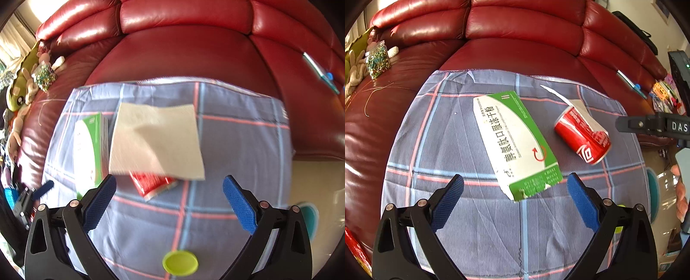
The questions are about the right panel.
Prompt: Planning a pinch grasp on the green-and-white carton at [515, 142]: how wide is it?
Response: Roughly 7.8 centimetres

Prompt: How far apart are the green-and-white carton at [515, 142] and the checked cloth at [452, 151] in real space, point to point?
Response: Roughly 9.5 centimetres

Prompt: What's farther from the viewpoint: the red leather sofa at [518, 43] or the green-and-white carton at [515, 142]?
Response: The red leather sofa

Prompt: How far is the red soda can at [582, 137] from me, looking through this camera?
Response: Roughly 18.0 centimetres

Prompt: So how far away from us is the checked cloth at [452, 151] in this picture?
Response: Roughly 18.2 centimetres

